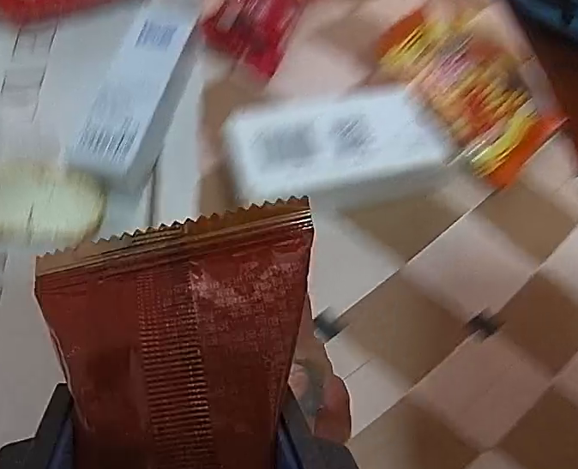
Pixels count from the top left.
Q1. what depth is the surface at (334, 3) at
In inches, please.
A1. 12

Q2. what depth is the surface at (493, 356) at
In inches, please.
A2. 9

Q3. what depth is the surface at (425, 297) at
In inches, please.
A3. 9

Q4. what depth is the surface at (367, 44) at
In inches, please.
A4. 12

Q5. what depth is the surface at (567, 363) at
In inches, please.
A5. 9

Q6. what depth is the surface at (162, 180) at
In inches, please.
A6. 10

